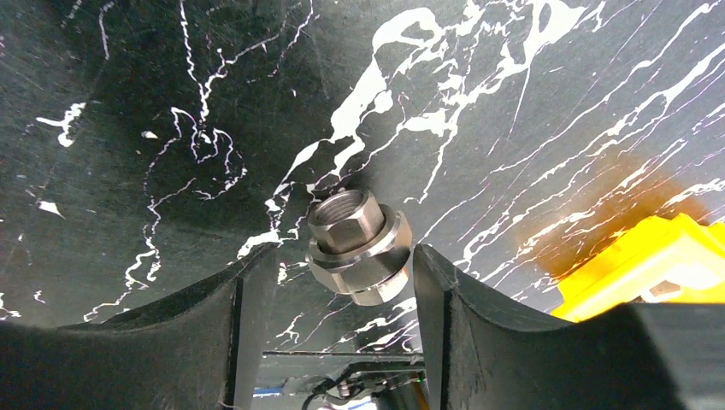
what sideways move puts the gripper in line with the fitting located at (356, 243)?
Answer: right: 0.5 centimeters
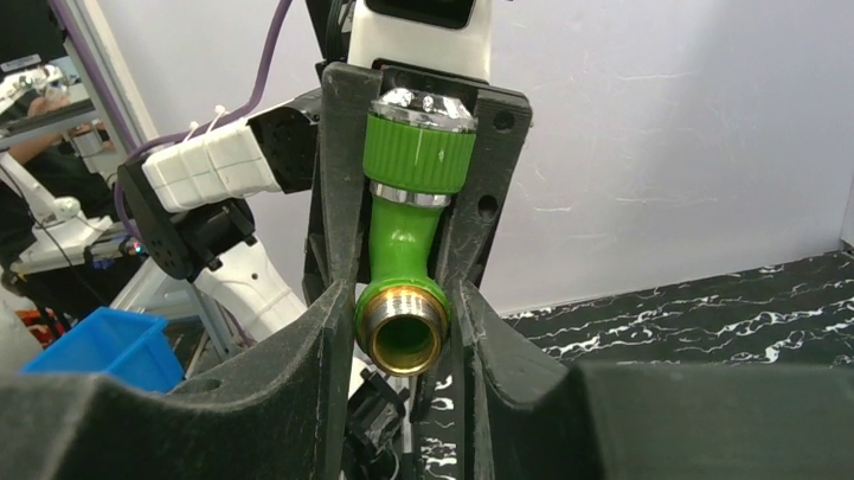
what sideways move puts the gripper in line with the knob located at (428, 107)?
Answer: right: 0.8 centimeters
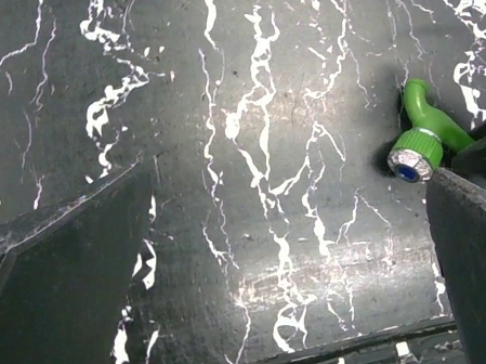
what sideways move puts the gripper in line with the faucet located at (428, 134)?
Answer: right: 11.3 centimeters
